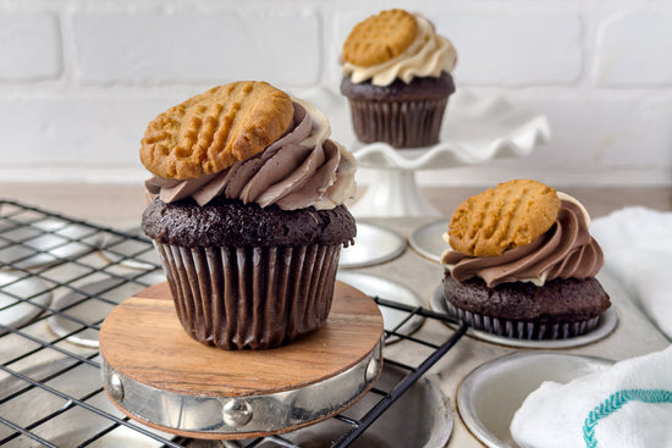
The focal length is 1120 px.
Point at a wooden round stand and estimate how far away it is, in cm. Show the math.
Pixel: (236, 377)
Opposite edges: (104, 372), (380, 368)
Span in the image = √((380 - 104)² + (372 - 368)²) = 276 px
Real span ≈ 9.6 cm
Distance = focal length × real span / span in the image = 1120 × 9.6 / 276 = 39.0 cm
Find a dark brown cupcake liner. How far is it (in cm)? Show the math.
Pixel: (251, 292)
Opposite edges: (172, 292), (331, 292)
Span in the image = 331 - 172 = 159 px
Real span ≈ 5.7 cm
Distance = focal length × real span / span in the image = 1120 × 5.7 / 159 = 40.2 cm
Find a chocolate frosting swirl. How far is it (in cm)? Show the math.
Pixel: (277, 170)
Opposite edges: (150, 192), (351, 155)
Span in the image = √((351 - 150)² + (192 - 155)²) = 204 px
Real span ≈ 7.1 cm
Distance = focal length × real span / span in the image = 1120 × 7.1 / 204 = 39.0 cm
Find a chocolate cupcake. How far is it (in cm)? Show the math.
Pixel: (248, 214)
Opposite edges: (233, 84), (260, 348)
Span in the image = √((260 - 233)² + (348 - 84)²) = 265 px
Real span ≈ 9.3 cm
Distance = focal length × real span / span in the image = 1120 × 9.3 / 265 = 39.3 cm
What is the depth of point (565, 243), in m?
0.46
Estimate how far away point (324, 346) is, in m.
0.41
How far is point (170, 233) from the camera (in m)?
0.39
